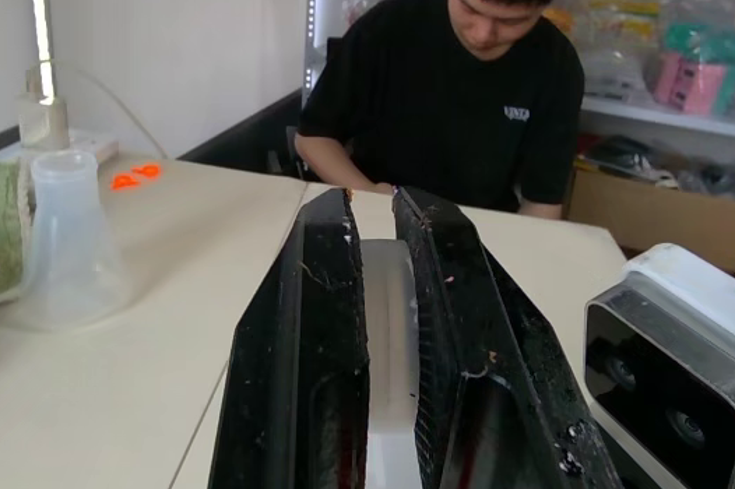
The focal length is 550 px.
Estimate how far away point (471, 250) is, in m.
0.08
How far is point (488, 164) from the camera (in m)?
1.01
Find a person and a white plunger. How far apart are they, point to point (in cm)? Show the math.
Person: at (467, 97), depth ≈ 97.3 cm
White plunger: at (387, 354), depth ≈ 7.8 cm
Gap across the image ≈ 29.2 cm
Depth gap = 97.3 - 7.8 = 89.5 cm
Distance = √(gap across the image² + depth gap²) = √(29.2² + 89.5²) = 94.1 cm
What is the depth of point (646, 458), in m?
0.14
